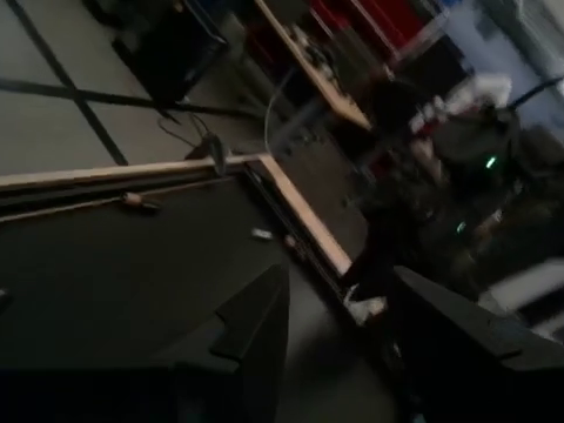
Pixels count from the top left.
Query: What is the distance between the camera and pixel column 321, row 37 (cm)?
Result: 331.8 cm
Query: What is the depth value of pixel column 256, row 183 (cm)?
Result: 67.6 cm
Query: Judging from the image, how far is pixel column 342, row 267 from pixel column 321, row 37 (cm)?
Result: 305.1 cm
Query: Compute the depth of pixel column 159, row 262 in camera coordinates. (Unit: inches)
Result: 16.7 in
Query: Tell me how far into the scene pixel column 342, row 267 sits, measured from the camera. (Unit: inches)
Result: 29.7 in
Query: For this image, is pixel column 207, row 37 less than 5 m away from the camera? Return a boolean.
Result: true
